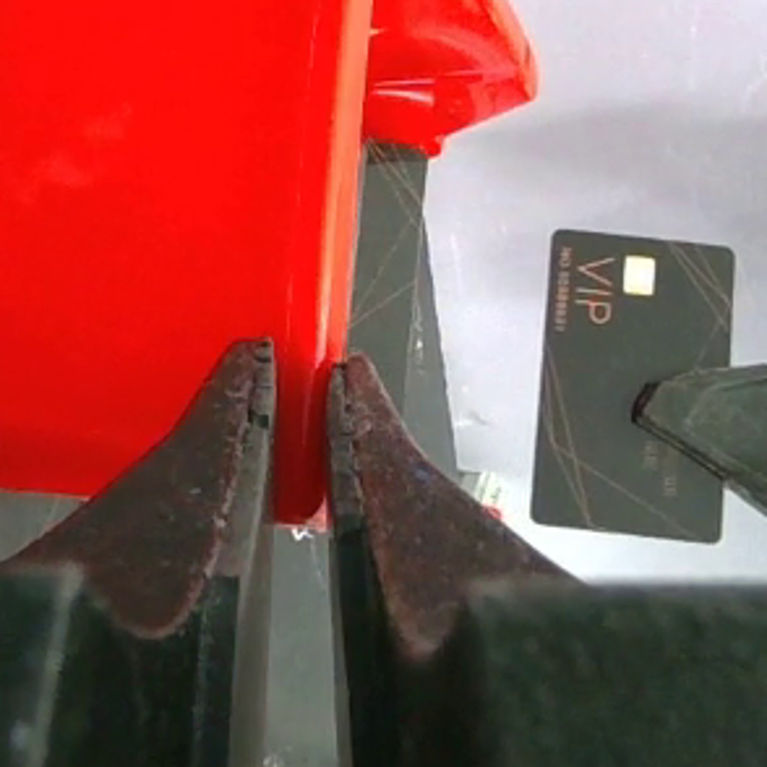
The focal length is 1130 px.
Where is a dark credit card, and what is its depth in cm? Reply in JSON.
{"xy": [640, 290], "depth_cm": 32.4}
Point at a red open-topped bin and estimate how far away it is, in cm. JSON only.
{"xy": [225, 6], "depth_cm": 17.0}
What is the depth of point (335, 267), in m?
0.149
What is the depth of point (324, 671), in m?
0.390
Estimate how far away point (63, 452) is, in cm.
17.1
